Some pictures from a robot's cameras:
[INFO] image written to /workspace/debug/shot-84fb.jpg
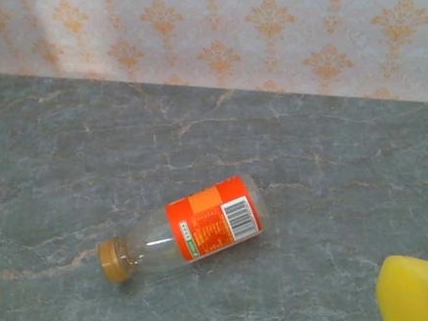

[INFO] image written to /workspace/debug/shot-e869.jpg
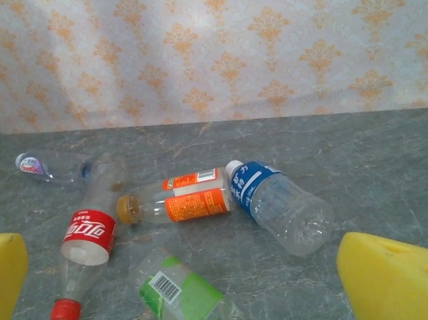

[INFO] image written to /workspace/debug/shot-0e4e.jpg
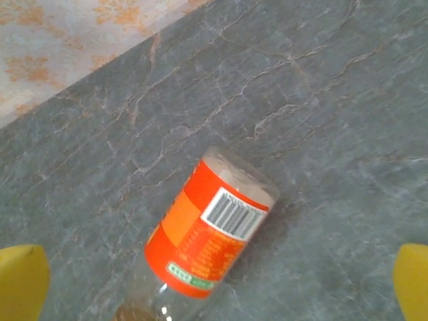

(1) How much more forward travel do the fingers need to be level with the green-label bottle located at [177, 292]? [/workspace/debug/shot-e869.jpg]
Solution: It's 0.133 m.
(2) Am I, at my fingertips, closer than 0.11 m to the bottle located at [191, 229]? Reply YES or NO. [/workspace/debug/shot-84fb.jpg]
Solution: NO.
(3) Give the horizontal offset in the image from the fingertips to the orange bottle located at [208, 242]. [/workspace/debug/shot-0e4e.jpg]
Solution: 0.007 m to the left, roughly.
